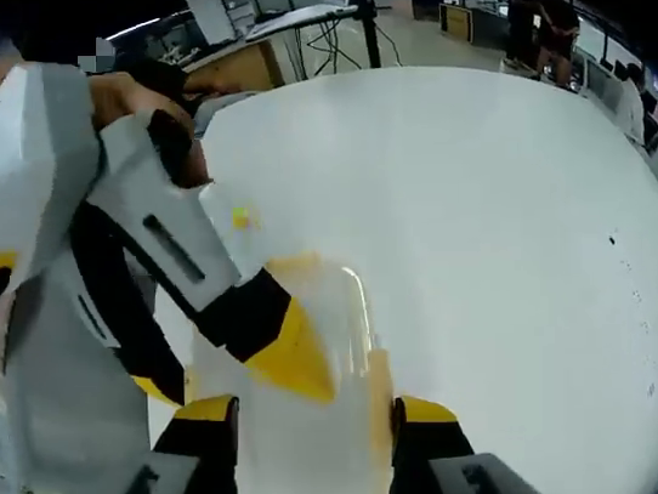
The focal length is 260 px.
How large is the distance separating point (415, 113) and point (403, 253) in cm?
25.1

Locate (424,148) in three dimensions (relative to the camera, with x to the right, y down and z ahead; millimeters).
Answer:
(120, -126, 290)

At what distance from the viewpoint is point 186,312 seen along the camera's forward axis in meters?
0.073

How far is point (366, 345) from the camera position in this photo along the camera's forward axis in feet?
0.609

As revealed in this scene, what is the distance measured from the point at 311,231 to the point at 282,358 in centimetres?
18.0

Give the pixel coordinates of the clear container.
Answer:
(311, 414)

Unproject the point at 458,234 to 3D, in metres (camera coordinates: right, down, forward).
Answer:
(0.122, -0.014, 0.220)

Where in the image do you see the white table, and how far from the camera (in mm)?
(493, 233), 214 mm

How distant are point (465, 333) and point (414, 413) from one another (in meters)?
0.124

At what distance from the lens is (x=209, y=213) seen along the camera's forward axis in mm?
64

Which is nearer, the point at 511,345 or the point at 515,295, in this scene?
the point at 511,345

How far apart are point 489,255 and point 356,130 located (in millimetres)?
238

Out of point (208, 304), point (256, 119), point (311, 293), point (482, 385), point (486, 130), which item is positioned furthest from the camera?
point (256, 119)

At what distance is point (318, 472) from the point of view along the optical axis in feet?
0.447

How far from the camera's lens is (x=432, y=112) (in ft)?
1.104

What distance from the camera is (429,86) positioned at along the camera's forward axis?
0.390m

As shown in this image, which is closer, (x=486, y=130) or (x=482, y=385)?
(x=482, y=385)

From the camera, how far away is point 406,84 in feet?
1.319

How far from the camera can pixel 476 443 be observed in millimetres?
126
